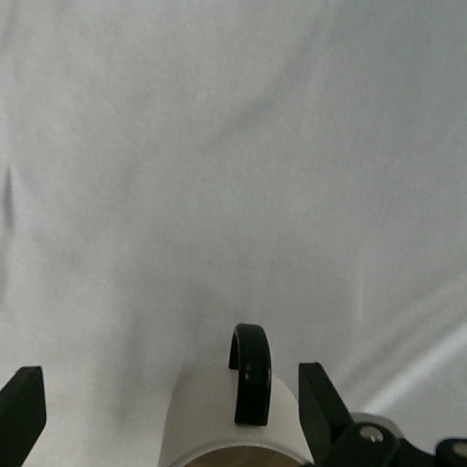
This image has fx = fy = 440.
**What lateral and vertical jog brings the TCP onto the line toward the mug located at (232, 428) (inches)? Number only. Positive means left and down.**
-1.0, 1.4

**I'm trying to aim at the cloth located at (120, 151) — tell me the sideways and up/down shift. [inches] Number only. Use signs: + is left and down.**
1.4, -3.3

**Determine the left-right offset of the handle located at (249, 358) from the fingertips. [inches] Number only. Use signs: + is left.**
-1.2

